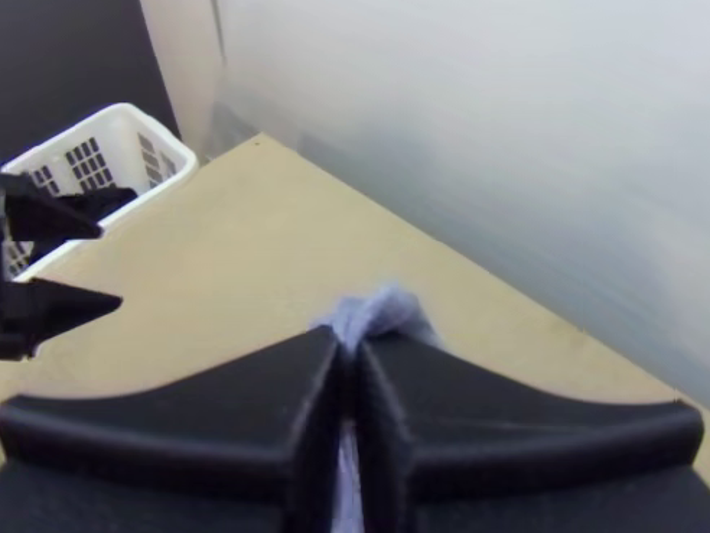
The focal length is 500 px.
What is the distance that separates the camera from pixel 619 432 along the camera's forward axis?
0.131 ft

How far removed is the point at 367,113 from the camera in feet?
2.596

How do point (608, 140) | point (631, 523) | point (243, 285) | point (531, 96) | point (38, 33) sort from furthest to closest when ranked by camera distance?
point (38, 33) → point (243, 285) → point (531, 96) → point (608, 140) → point (631, 523)

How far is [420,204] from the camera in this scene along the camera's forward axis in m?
0.826

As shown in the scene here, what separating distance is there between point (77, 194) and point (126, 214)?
0.323m

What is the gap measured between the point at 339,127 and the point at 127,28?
1010 mm

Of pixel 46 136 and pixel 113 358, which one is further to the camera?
pixel 46 136

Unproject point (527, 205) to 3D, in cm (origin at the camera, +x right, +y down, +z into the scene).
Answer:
(23.6, -7.9, 64.8)

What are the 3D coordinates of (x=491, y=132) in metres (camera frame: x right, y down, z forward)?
(0.180, -0.174, 0.619)

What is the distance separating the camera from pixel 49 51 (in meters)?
1.229

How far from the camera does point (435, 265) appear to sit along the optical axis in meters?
0.607

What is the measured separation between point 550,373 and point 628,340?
0.234m

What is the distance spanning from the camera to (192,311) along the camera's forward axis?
588mm

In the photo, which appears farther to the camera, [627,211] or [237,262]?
[237,262]

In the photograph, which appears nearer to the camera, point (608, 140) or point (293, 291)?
point (608, 140)

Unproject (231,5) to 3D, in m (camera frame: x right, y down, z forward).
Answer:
(-0.262, -0.542, 0.914)

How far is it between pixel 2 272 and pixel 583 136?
1.885 ft

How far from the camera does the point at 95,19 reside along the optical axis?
1.272m

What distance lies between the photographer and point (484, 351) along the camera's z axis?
521mm

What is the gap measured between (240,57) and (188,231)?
0.528 m

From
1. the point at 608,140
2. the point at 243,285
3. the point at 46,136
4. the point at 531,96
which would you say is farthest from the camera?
the point at 46,136

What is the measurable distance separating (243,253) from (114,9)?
3.929 ft

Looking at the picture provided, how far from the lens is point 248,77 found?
1.031m
